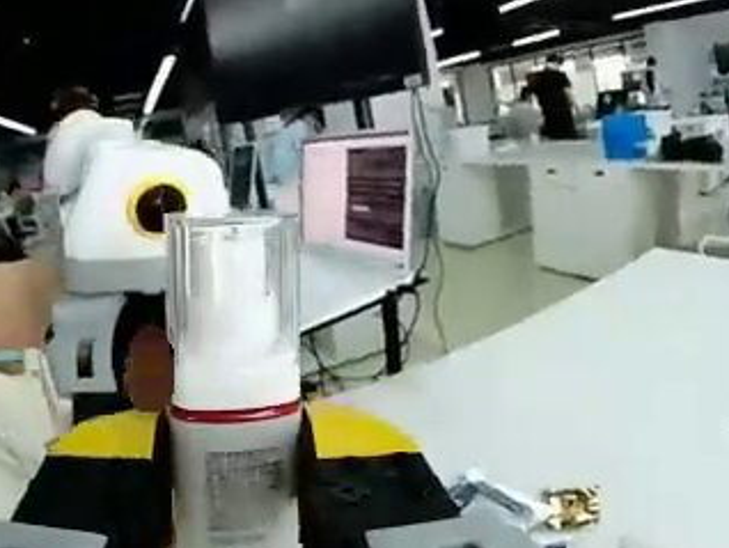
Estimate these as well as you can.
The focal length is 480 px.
The vector from point 622,244 to the pump bottle at 234,425 has a length of 2.89 meters.
Of the pump bottle at 234,425 and point 539,120, the camera is farther from point 539,120.
Relative to the camera, point 597,223 sits at a depth of 2.65 meters.
Looking through the camera, point 104,255 is about 0.18 meters away.
Point 546,115 sits 4.14 meters from the camera.
Seen from the camera, point 622,244 lies at a depth of 2.54 meters.
